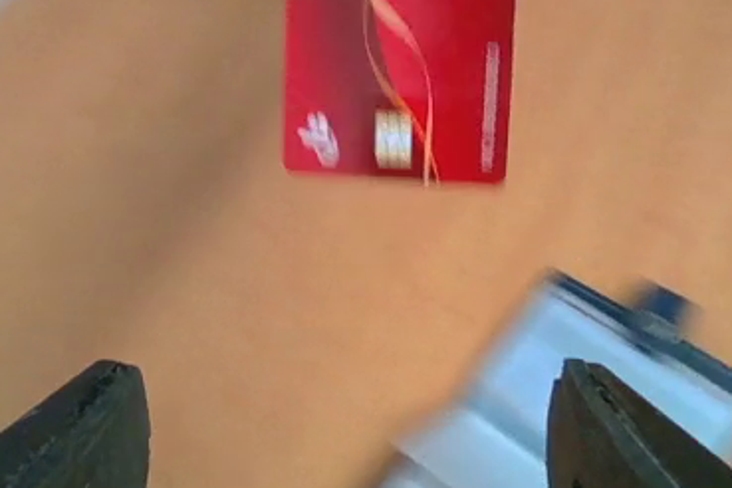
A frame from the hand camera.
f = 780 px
[INFO] sideways and up-down TCP shift to the red credit card (inches; count right and down as positive): 0.4, -0.8
[INFO] gripper advance to level with the red credit card (inches): 4.1
